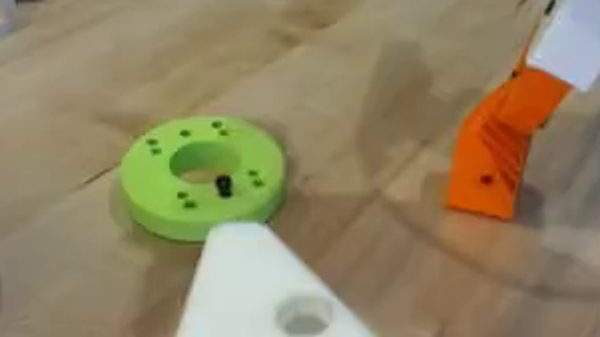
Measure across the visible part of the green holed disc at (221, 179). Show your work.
True size ≈ 8.4 cm
Edges: (122, 179), (284, 179)
Size in pixels = 284 − 122 = 162 px
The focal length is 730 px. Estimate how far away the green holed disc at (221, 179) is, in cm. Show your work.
Distance from the camera = focal length × true size / size in pixels = 730 × 8.4 / 162 = 37.9 cm
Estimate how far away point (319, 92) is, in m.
0.50
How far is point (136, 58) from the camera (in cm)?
50.7
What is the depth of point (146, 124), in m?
0.45
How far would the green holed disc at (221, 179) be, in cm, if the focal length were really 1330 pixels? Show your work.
Distance from the camera = focal length × true size / size in pixels = 1330 × 8.4 / 162 = 69.0 cm
